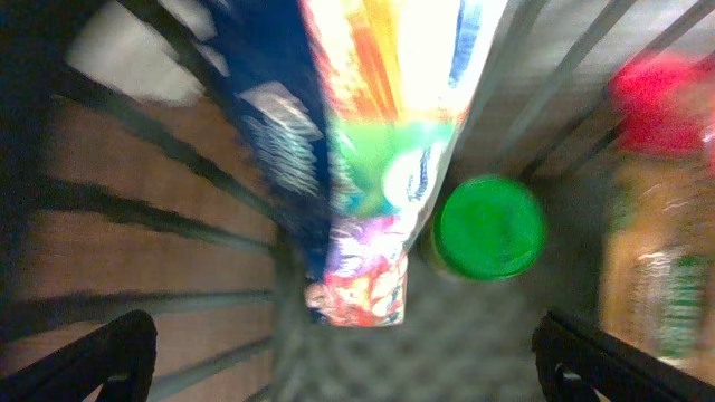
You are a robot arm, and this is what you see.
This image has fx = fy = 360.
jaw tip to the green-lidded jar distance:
15.8 cm
